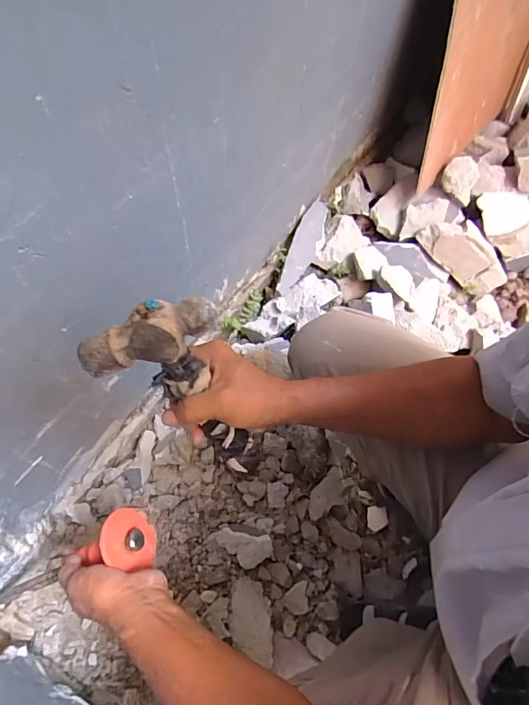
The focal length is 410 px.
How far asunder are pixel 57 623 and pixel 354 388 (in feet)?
1.878

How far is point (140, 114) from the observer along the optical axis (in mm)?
382

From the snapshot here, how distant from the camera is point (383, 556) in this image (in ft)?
2.423

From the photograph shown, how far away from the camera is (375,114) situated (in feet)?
3.311

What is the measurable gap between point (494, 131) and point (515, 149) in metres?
0.123

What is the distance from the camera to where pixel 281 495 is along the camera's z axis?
73.4 centimetres

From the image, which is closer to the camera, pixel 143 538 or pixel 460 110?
pixel 143 538

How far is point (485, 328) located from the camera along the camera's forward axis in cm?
91.2

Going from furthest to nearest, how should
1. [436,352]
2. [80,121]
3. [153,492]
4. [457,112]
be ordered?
1. [457,112]
2. [153,492]
3. [436,352]
4. [80,121]

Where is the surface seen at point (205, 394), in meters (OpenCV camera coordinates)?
(-0.055, 0.038, 0.381)

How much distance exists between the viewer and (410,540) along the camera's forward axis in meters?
0.753

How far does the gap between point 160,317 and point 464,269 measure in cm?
83.7

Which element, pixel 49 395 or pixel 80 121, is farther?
pixel 49 395

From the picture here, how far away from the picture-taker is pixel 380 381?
43.2cm

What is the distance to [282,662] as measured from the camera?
631 mm

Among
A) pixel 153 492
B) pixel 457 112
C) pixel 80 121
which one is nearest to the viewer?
pixel 80 121

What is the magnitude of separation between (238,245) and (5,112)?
0.480 metres

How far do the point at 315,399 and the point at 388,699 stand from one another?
28.1 centimetres

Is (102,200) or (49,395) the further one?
(49,395)

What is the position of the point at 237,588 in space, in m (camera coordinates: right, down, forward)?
(-0.043, 0.368, 0.644)

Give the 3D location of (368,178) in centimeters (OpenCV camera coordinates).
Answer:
(27.2, -45.8, 109.0)

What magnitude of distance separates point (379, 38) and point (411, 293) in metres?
0.479

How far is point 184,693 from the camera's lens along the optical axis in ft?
1.099
